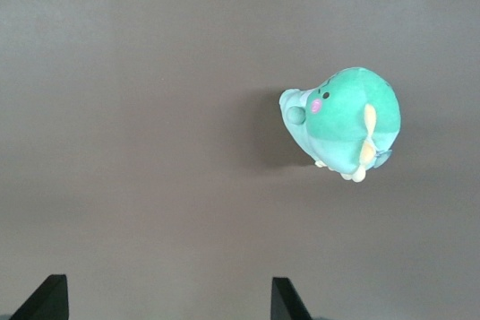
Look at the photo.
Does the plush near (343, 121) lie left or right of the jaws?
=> Confirmed: right.
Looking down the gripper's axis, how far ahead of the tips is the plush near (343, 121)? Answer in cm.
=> The plush near (343, 121): 21.5 centimeters.
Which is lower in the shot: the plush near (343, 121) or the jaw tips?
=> The jaw tips are lower in the shot.
